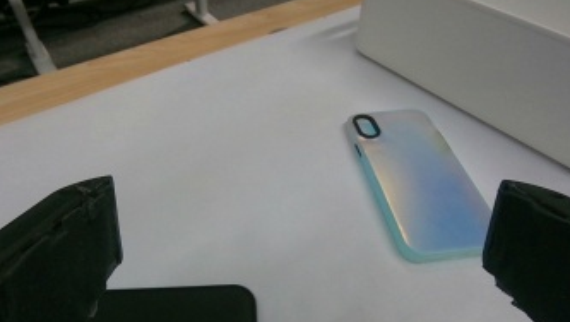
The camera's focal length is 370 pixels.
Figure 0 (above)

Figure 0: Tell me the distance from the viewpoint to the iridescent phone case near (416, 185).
~28.2 cm

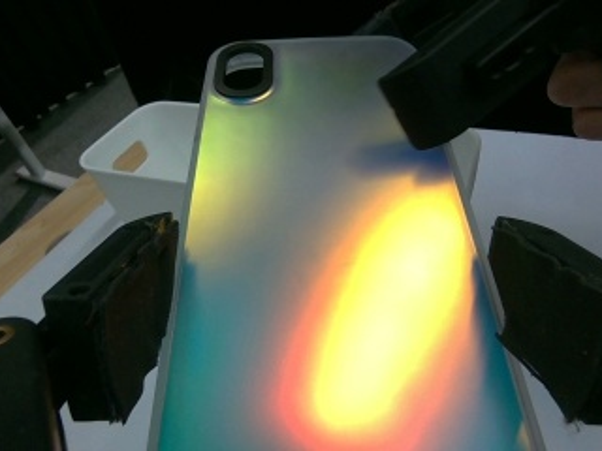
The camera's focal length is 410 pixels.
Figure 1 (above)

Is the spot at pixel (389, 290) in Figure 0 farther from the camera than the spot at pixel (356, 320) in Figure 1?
Yes

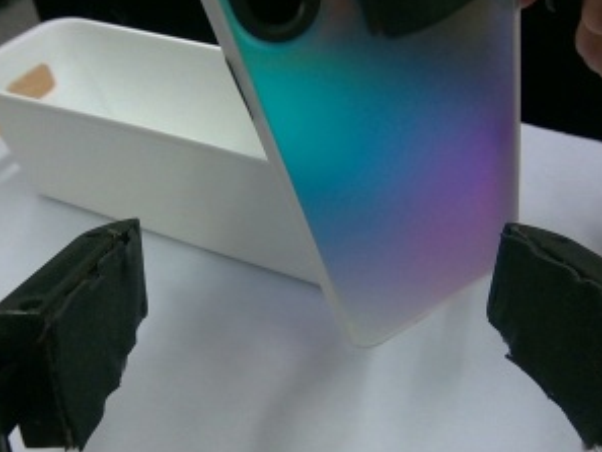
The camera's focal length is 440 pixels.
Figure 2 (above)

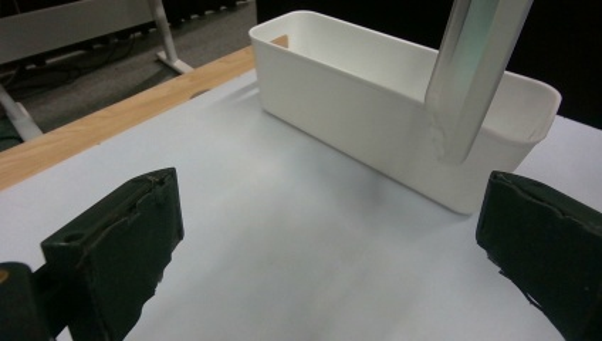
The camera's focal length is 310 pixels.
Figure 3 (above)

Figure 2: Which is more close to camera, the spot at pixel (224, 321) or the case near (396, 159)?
The case near (396, 159)

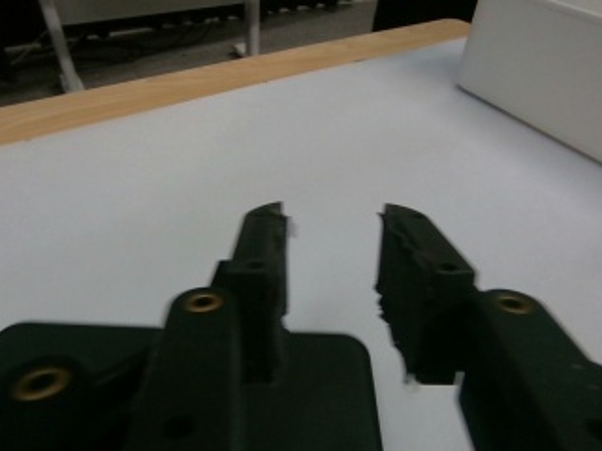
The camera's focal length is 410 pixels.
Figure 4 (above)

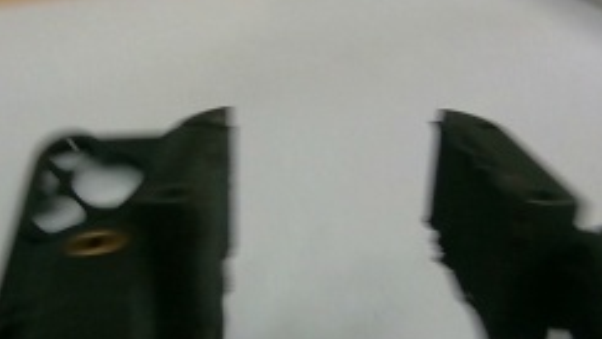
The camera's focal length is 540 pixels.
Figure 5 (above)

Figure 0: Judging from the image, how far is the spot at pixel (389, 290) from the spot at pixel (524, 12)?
~30.4 cm

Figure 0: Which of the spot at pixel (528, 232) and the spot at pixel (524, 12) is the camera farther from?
The spot at pixel (524, 12)

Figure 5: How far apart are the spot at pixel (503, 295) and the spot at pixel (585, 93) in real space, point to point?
~29.0 cm

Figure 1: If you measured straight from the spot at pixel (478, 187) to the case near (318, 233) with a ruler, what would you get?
~31.4 cm

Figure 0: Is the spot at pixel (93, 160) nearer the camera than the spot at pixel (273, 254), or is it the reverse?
The spot at pixel (273, 254)

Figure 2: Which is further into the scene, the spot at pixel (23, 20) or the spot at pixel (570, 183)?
The spot at pixel (23, 20)

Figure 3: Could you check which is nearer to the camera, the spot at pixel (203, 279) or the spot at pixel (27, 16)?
The spot at pixel (203, 279)

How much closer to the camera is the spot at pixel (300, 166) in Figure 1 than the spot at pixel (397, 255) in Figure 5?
12.7 cm

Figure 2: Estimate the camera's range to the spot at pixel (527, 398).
~23.5 cm

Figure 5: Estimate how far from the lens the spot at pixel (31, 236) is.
~20.4 cm

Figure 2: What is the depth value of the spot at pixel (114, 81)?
~32.6 cm

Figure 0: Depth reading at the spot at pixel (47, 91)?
~37.4 cm

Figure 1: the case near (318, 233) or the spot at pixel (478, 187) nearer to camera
The case near (318, 233)

